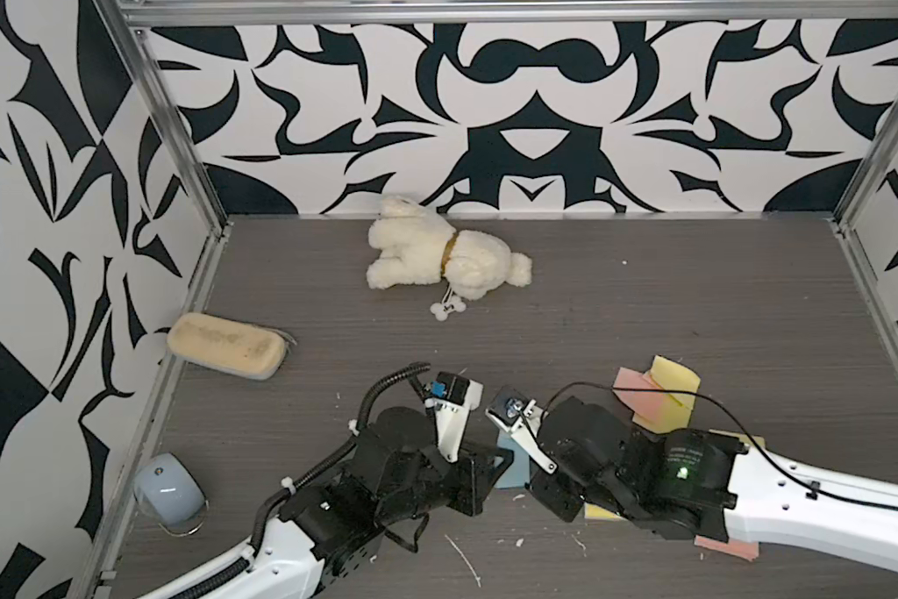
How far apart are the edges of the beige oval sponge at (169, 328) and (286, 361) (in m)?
0.190
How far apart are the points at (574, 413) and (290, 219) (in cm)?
84.5
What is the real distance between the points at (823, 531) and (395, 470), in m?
0.361
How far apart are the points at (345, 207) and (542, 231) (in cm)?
36.9
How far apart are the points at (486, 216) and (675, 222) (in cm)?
35.3
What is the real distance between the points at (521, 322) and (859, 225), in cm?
68.1
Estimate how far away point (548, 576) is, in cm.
83.8
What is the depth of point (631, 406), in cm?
96.8
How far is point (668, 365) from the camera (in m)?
1.016
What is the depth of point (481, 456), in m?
0.708
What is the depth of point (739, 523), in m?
0.505
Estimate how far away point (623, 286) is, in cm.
114.5
